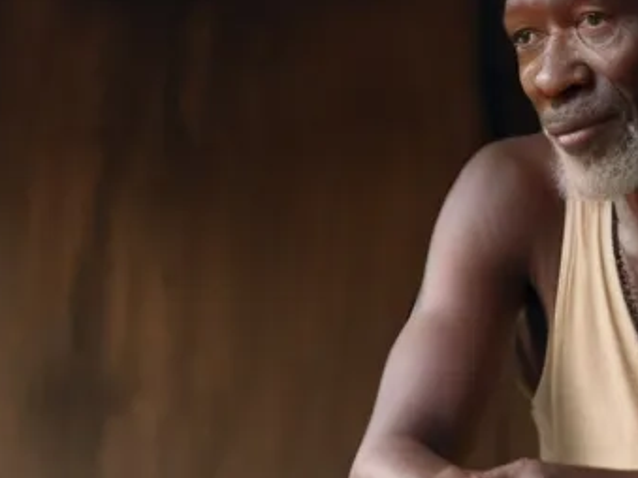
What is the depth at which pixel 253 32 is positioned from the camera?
6.07 m

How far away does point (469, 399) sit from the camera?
348 centimetres

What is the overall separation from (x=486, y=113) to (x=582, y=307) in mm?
2343

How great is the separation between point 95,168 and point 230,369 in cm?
61

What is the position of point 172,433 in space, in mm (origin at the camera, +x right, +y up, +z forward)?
(-364, -483, 6051)

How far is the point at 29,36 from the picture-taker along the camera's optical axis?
242 inches

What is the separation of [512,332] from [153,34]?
8.65 ft

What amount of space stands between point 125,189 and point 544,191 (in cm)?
256

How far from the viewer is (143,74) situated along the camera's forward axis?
6.11m

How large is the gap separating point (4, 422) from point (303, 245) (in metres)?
0.87

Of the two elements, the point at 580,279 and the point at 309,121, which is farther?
the point at 309,121

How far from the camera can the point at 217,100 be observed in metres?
6.07

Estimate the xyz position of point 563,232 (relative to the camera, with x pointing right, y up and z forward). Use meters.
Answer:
(0.37, 0.01, 3.67)

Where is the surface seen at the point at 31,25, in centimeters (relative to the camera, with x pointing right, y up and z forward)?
(-72, 54, 615)

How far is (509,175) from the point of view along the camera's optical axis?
368 cm

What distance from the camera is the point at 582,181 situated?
11.5ft

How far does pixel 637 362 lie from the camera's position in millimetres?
3535

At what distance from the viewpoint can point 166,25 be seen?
6110 millimetres

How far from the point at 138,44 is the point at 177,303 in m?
0.66

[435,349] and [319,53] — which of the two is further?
[319,53]

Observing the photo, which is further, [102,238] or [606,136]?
[102,238]
